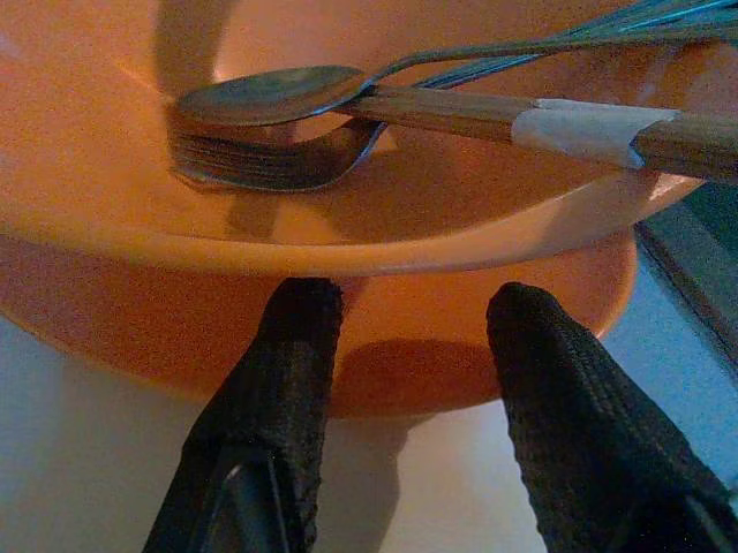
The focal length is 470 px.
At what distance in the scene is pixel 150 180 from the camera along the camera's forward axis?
114 mm

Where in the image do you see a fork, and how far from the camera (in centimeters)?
(278,160), 13.2 centimeters

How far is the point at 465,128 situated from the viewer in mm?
90

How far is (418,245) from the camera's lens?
5.8cm

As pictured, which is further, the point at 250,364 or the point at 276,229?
the point at 276,229

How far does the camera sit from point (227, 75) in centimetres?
15.3

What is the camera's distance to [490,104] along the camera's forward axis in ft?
0.275

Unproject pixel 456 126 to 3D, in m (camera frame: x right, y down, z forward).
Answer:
(0.017, -0.031, 0.092)

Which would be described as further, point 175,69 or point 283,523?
point 175,69

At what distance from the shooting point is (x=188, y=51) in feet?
0.474

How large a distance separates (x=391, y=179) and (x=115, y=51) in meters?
0.086

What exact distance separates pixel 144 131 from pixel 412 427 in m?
0.104

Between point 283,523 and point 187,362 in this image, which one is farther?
point 187,362

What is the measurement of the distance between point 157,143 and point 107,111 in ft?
0.044

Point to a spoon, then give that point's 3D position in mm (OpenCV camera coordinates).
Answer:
(270,96), at (-28, -52, 130)

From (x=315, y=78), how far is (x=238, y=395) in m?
0.098

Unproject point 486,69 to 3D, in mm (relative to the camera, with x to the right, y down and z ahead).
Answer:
(31, -59, 127)

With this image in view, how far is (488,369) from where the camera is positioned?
102 millimetres

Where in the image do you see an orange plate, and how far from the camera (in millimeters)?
(481, 347), 107 millimeters

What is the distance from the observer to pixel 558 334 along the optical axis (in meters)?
0.076
